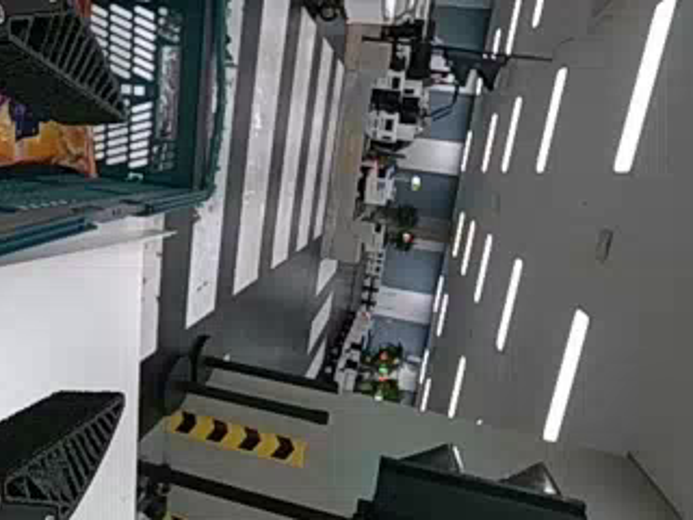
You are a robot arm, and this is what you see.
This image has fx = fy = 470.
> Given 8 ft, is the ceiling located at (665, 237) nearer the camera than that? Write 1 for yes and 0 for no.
0
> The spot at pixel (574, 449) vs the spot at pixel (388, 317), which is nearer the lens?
The closer one is the spot at pixel (574, 449).
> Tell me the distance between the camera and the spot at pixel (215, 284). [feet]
Estimated at 9.7 ft.
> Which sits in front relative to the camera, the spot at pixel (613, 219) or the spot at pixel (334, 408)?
The spot at pixel (334, 408) sits closer.
